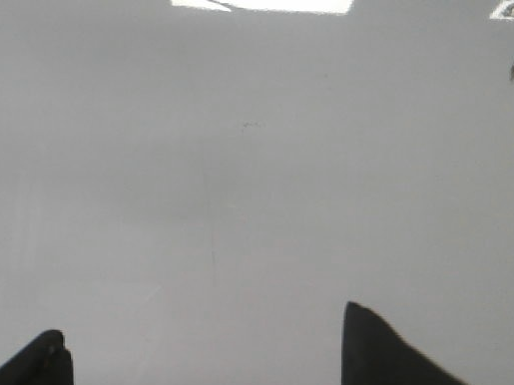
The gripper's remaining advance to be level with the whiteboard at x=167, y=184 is 22.0 centimetres.
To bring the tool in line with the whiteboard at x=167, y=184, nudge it left.
